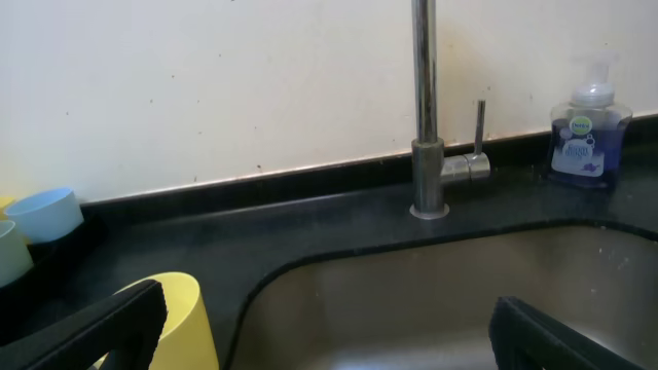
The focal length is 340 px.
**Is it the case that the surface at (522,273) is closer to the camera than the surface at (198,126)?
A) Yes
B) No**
A

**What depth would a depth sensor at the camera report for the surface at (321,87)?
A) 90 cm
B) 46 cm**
B

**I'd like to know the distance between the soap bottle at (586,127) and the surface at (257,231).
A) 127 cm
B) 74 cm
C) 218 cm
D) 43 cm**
D

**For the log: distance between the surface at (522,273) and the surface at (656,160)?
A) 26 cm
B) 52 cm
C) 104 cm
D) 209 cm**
A

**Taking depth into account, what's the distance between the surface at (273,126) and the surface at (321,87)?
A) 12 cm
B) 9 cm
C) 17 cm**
B

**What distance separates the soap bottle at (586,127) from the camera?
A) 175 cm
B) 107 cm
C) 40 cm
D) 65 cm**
C

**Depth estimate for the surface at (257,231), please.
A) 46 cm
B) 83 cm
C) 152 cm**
A

